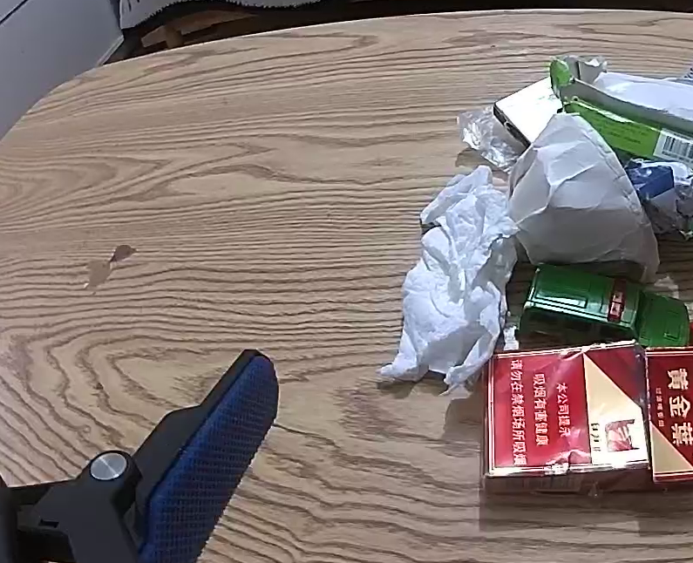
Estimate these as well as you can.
The green carton seen at 669,141 and the red cigarette pack seen at 591,420 sit about 14.7 centimeters from each other.
The wooden table seen at 153,175 is at a depth of 38.7 centimeters.
The range from the camera to the red cigarette pack seen at 591,420 is 18.6 centimeters.
The camera sees the green toy truck seen at 600,304 at a depth of 21.0 centimeters.
The wooden table seen at 153,175 and pixel 105,19 sit about 142.5 centimeters from each other.
Comparing how far pixel 83,122 and the green carton seen at 669,141 are from the camera, the farther is pixel 83,122.
The camera sees pixel 53,245 at a depth of 36.8 centimeters.
